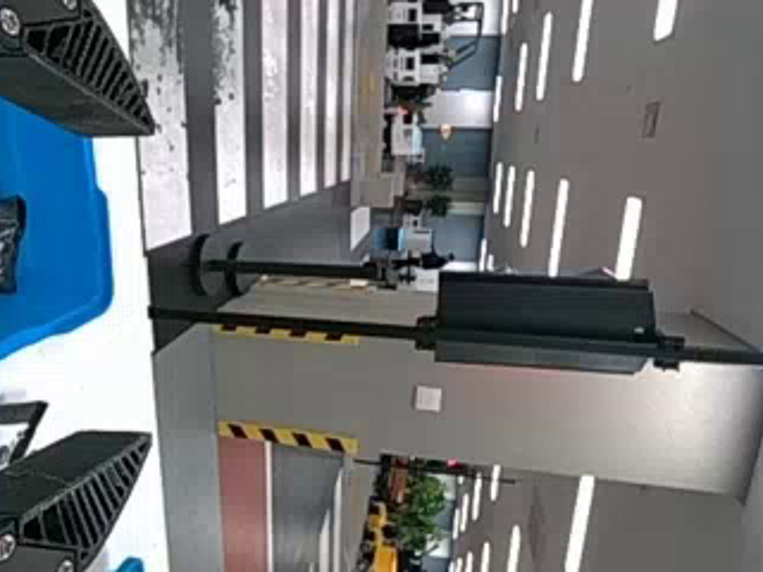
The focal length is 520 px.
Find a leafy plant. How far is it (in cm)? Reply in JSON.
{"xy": [420, 532], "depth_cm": 1118.2}
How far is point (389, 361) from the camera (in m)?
2.635
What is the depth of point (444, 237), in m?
12.826
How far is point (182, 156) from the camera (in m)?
2.344
